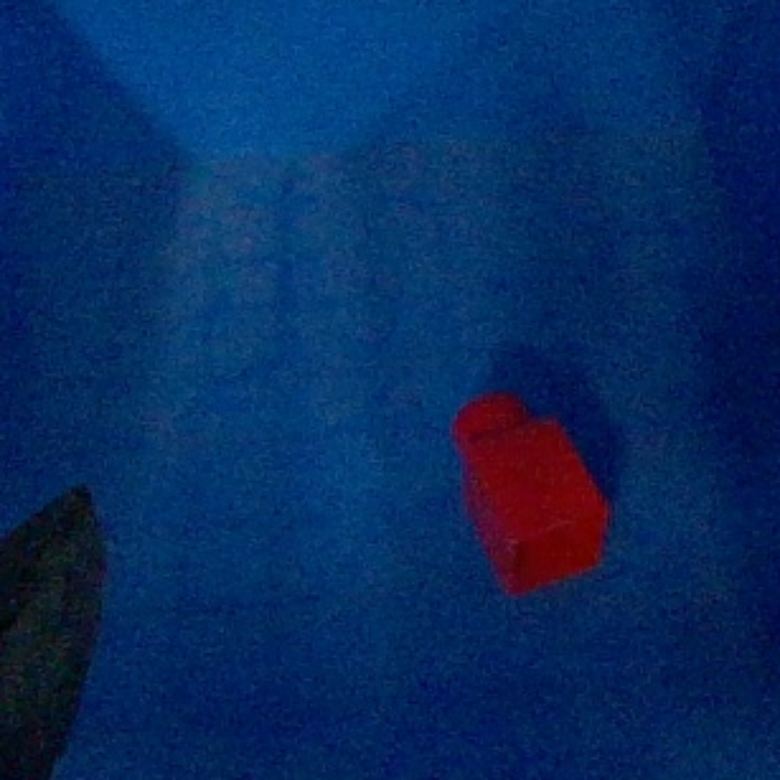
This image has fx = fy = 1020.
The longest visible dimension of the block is 63 millimetres.
